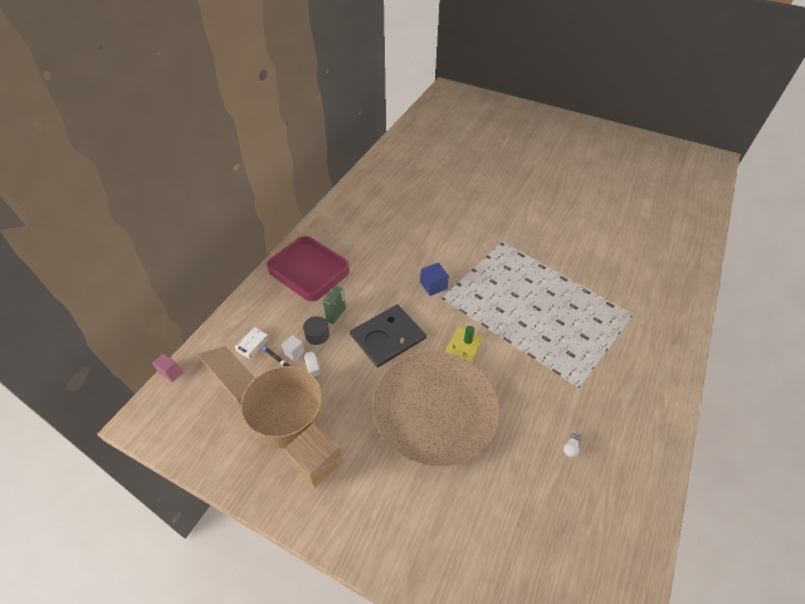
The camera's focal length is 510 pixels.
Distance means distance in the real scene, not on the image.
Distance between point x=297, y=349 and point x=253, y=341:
0.09 m
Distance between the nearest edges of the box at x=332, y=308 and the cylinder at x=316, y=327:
0.01 m
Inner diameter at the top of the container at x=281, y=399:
0.12 m
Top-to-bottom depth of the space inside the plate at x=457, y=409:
0.02 m
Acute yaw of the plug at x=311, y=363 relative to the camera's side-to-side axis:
71 deg
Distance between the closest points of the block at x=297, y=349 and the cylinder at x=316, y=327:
0.02 m
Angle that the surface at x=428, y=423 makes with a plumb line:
90 deg
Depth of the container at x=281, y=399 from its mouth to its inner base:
0.05 m
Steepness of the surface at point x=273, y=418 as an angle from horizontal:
0 deg
